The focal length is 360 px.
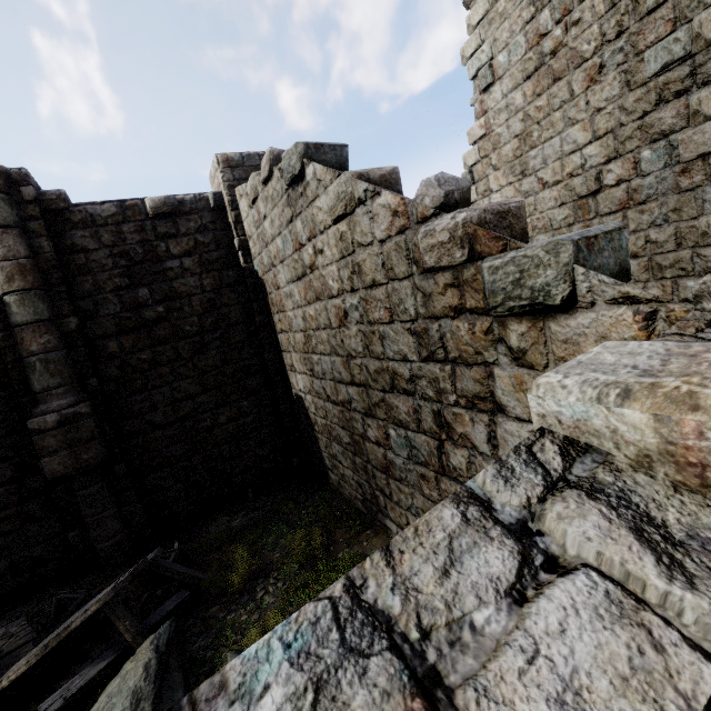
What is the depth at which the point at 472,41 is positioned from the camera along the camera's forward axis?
7754mm

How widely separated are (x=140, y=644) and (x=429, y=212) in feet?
21.1

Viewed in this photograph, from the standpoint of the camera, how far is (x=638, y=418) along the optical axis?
1.07 meters

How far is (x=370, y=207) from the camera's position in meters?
4.09

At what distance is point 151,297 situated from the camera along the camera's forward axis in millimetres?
8359

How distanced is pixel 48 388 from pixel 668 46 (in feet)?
38.3

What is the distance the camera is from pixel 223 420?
9.15 meters

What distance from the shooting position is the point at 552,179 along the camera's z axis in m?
6.99

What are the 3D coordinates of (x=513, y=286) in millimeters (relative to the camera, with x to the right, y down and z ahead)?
(1194, -524, 2682)

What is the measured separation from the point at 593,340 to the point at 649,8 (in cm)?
592

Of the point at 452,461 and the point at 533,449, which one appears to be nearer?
the point at 533,449

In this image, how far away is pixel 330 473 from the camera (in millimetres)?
8289

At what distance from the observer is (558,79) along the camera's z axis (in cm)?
637

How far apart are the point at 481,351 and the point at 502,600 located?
2.60m

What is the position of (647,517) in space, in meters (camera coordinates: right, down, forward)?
(0.79, 0.44, 0.96)

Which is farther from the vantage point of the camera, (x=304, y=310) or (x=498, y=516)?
(x=304, y=310)

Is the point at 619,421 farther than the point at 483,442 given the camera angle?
No

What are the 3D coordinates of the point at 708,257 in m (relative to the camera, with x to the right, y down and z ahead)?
(5.10, -1.42, 5.14)

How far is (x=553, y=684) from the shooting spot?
2.28 ft

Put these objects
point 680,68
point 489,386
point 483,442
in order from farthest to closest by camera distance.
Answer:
point 680,68 > point 483,442 > point 489,386

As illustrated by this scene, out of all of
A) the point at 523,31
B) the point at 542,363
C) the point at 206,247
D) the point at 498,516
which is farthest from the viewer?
the point at 206,247

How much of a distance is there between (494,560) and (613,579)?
0.86 ft

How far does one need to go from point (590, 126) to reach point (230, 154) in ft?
25.2
